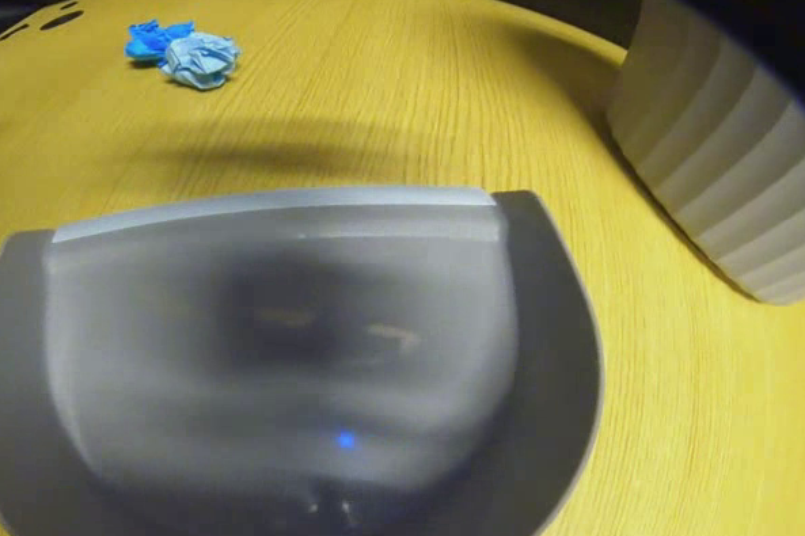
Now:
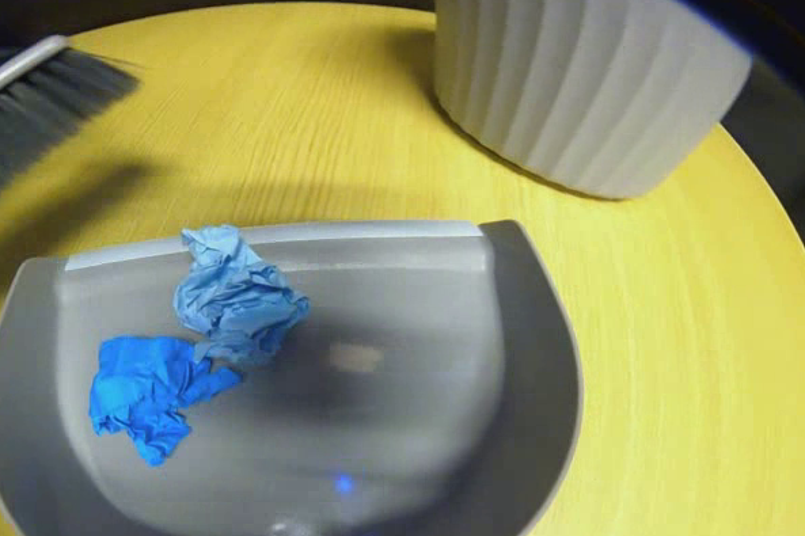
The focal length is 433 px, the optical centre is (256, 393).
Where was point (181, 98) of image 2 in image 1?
[270, 68]
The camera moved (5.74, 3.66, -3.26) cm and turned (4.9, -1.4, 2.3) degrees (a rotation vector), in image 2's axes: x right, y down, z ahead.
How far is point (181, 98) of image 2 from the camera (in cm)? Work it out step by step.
In image 1: (270, 68)
Lens distortion: too large to triangulate
Estimated depth ~ 23.4 cm
